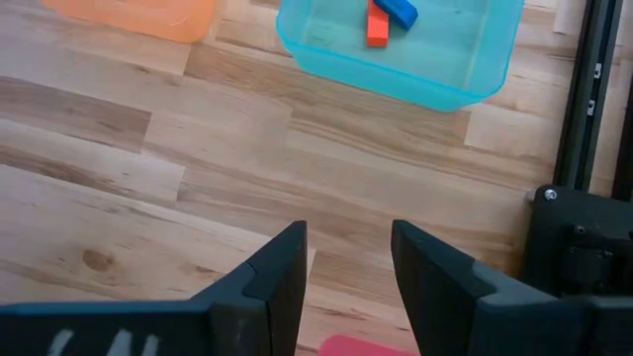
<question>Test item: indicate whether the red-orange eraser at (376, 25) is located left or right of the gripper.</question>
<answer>Right.</answer>
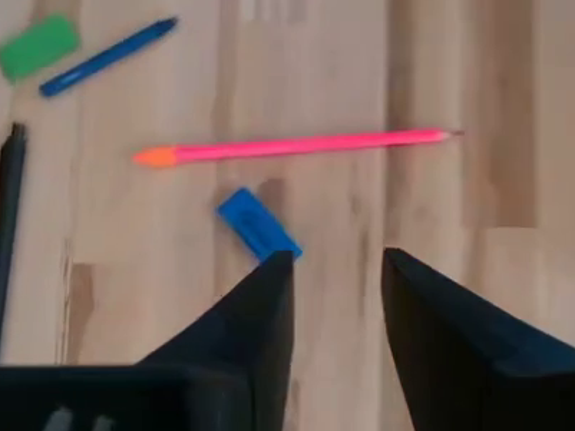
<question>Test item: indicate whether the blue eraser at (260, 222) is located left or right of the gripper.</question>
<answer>Left.</answer>
